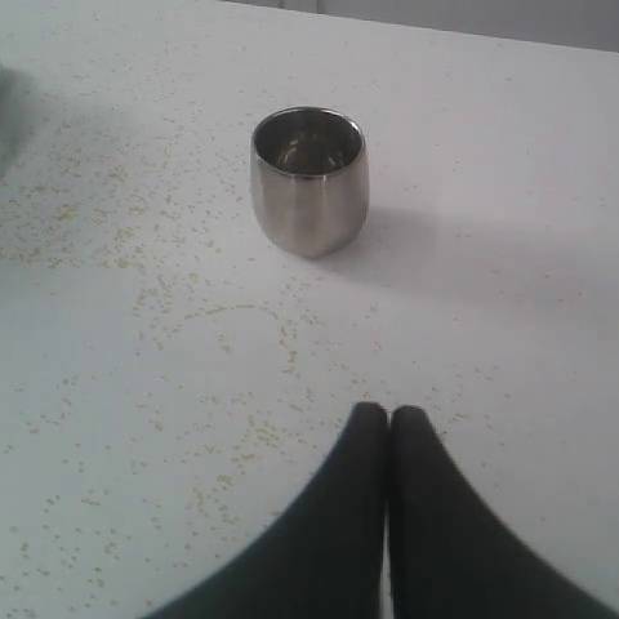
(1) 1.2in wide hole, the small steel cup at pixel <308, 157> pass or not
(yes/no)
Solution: No.
